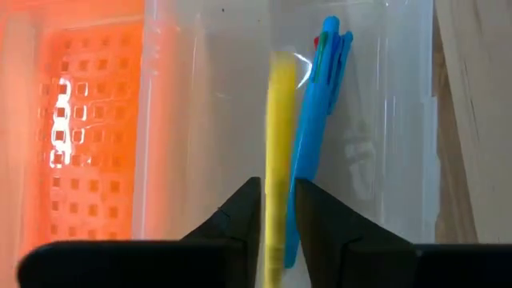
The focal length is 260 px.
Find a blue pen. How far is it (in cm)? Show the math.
Position in the image: (322, 90)
Edges: (296, 138), (321, 145)
Size in pixels = √((321 - 296)² + (145 - 138)²) = 26 px
Physical size ≈ 1.4 cm
Depth = focal length × physical size / size in pixels = 260 × 1.4 / 26 = 14.0 cm
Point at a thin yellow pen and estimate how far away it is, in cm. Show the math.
Position in the image: (280, 97)
Edges: (266, 170), (290, 170)
Size in pixels = 290 - 266 = 24 px
Physical size ≈ 1.4 cm
Depth = focal length × physical size / size in pixels = 260 × 1.4 / 24 = 15.2 cm
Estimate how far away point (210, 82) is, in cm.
16.7
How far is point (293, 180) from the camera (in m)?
0.138
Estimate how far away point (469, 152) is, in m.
0.131
